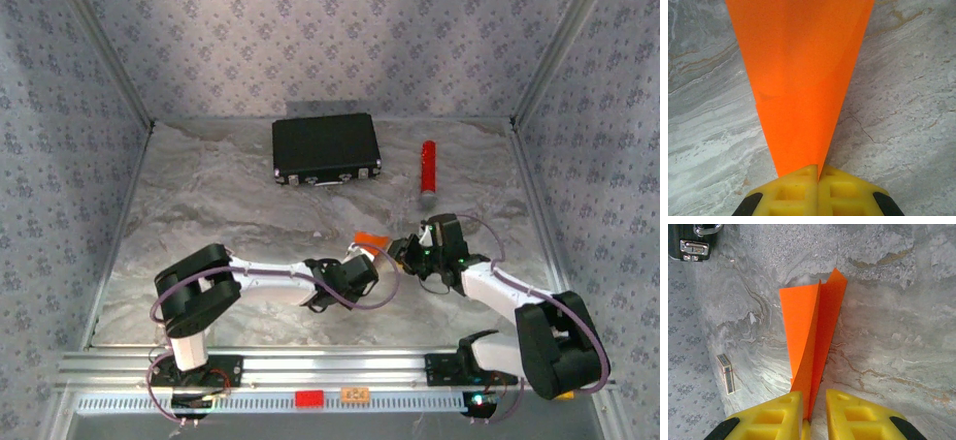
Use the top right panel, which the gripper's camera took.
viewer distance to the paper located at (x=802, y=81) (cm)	10
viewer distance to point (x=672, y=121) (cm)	11
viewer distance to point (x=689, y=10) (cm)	11
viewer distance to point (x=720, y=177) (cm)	10
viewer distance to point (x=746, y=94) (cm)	10
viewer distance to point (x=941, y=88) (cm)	9
